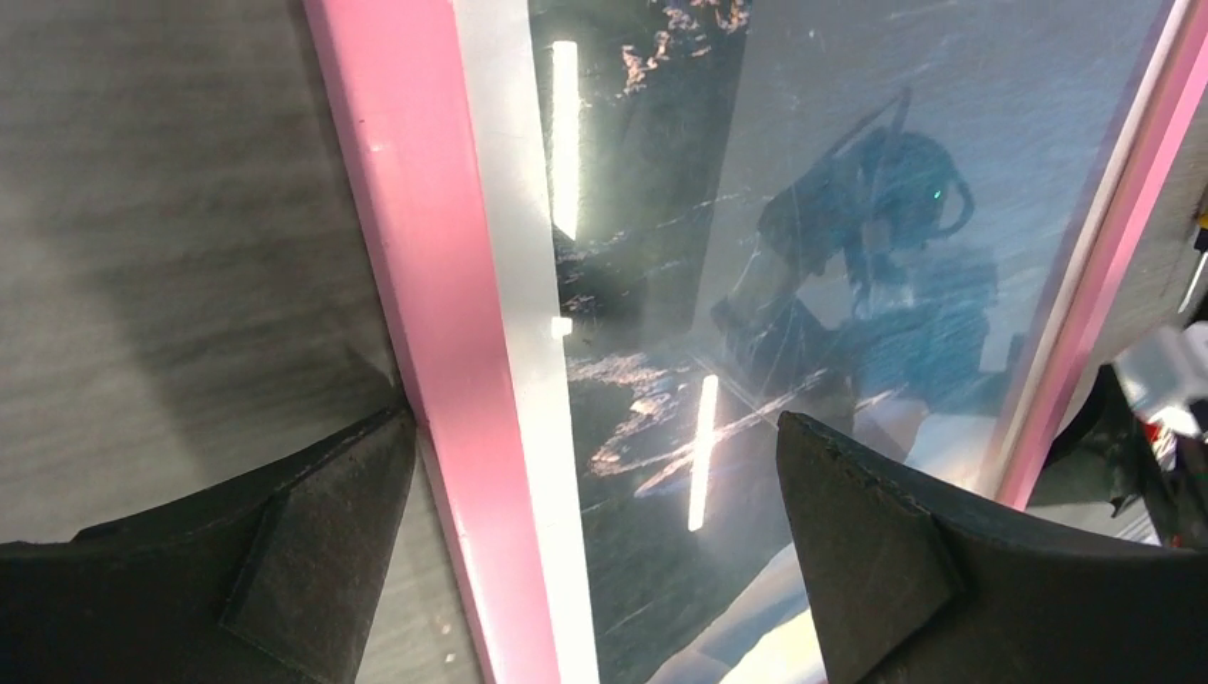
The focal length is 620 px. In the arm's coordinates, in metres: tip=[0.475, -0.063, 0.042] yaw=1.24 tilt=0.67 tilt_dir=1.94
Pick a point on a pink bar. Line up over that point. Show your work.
Pink bar: pixel (383, 39)
Going straight down, the gripper lands at: (548, 378)
Offset right in the picture ≈ -0.035 m
Offset up in the picture ≈ 0.082 m
Picture right, in the arm's axes = (cos(yaw), sin(yaw)) = (cos(1.24), sin(1.24)) = (0.325, 0.946)
Picture up, in the arm's axes = (-sin(yaw), cos(yaw)) = (-0.946, 0.325)
Move = offset right * picture right + offset up * picture up = -0.035 * (0.325, 0.946) + 0.082 * (-0.946, 0.325) = (-0.089, -0.006) m
Target = tip + move = (0.475, -0.063) + (-0.089, -0.006) = (0.386, -0.069) m
Distance to move = sqrt((-0.089)^2 + (-0.006)^2) = 0.089 m
Lined up before moving (within 0.02 m)? 0.089 >= 0.02, so no
